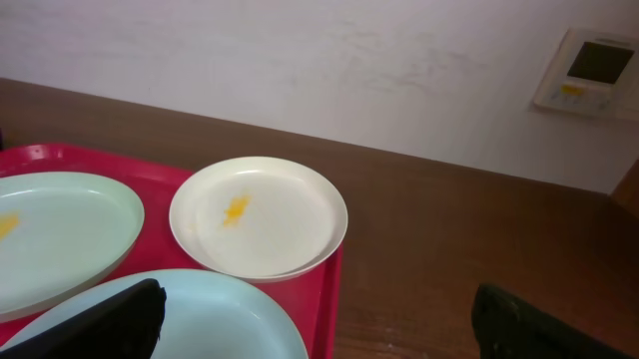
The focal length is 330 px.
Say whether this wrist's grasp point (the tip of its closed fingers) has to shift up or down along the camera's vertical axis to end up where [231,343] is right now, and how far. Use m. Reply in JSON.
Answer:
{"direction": "down", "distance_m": 0.089}

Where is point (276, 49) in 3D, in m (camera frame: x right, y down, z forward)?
(-0.069, -0.221, 0.553)

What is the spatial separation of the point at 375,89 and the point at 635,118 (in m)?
0.45

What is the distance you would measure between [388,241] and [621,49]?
1.609ft

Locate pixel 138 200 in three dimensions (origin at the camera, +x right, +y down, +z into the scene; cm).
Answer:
(-18.7, 2.4, 33.7)

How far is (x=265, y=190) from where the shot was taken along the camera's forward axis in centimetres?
40.0

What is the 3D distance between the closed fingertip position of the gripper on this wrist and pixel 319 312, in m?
0.20

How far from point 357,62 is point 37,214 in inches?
18.92

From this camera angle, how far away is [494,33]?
51.2 centimetres

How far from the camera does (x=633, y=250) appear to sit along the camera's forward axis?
463 mm

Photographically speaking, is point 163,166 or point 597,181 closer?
point 163,166

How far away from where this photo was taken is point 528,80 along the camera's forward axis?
54.1 centimetres

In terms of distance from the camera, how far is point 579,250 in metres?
0.44

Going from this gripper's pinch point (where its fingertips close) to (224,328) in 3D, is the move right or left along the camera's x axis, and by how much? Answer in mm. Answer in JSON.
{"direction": "left", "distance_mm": 71}

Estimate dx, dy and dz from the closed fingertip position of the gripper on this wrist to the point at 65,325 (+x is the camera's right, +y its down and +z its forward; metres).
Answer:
(-0.051, -0.005, -0.029)

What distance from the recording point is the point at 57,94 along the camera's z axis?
59.3 centimetres

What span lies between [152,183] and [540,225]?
1.803ft

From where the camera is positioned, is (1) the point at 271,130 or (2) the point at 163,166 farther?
(1) the point at 271,130

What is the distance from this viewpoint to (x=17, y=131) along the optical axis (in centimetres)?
45.9

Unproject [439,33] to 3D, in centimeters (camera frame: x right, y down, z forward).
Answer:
(19.9, -23.4, 52.0)

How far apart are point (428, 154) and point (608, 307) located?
0.35 meters

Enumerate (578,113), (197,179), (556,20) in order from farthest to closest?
(578,113) → (556,20) → (197,179)

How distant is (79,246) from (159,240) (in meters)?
0.07

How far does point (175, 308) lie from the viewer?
256 millimetres

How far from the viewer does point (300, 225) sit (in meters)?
0.36

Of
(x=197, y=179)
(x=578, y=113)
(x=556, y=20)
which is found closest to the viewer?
(x=197, y=179)

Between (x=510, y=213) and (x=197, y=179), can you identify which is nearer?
(x=197, y=179)
